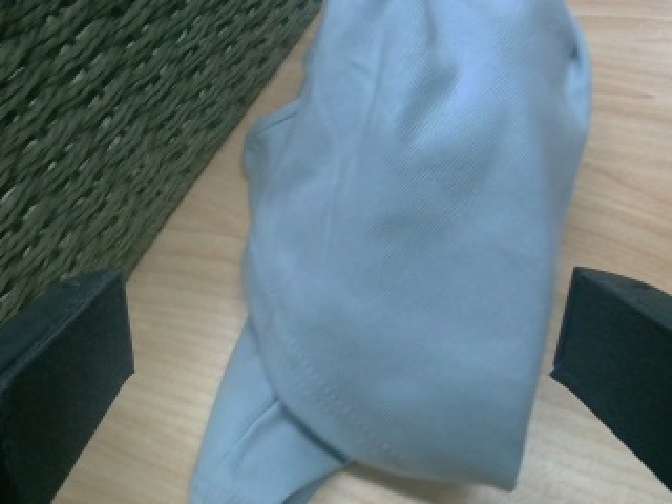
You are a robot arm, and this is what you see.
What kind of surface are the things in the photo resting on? They are resting on a light surface with a wood grain.
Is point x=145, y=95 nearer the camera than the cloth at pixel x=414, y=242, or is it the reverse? cloth at pixel x=414, y=242
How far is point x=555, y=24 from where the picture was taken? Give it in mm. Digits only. 181
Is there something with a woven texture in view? Yes, at the upper left.
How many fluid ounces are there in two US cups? There are 16 US fluid ounces in two US cups.
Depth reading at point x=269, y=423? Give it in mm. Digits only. 148
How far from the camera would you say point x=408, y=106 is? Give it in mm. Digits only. 137
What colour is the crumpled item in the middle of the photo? It is a pale greyish blue.
